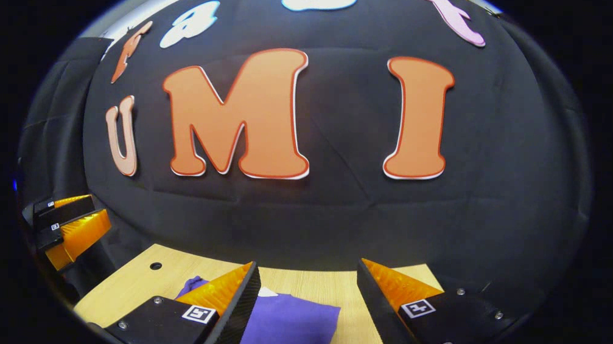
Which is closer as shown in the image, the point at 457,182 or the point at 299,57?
the point at 299,57

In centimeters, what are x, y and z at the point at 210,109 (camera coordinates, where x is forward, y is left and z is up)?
(34.8, 19.5, 15.0)

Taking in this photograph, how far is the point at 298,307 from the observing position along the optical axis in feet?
1.246

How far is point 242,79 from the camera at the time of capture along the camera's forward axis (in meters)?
0.326

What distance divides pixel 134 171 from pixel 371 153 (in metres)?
0.670

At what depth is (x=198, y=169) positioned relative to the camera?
1.326 ft

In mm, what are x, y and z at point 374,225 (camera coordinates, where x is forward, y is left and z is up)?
(442, -168, -148)

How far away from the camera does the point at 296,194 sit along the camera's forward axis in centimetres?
41.5

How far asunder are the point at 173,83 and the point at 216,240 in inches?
20.07

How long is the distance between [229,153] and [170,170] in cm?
20.2

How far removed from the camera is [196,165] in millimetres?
399

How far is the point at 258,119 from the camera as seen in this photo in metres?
0.351

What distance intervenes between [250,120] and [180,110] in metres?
0.181

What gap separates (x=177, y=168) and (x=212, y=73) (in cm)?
27.1

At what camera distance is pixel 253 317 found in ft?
1.099

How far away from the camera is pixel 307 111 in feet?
1.130

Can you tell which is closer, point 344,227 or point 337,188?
point 337,188

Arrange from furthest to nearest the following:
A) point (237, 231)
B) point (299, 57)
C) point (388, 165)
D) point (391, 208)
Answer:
point (237, 231) → point (391, 208) → point (388, 165) → point (299, 57)

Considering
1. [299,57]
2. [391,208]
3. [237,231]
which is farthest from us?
[237,231]

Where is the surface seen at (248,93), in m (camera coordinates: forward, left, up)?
(0.335, 0.110, 0.173)

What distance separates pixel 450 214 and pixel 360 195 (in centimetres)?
28.4

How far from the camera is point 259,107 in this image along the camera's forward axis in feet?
1.126

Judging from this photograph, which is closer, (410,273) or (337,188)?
(337,188)
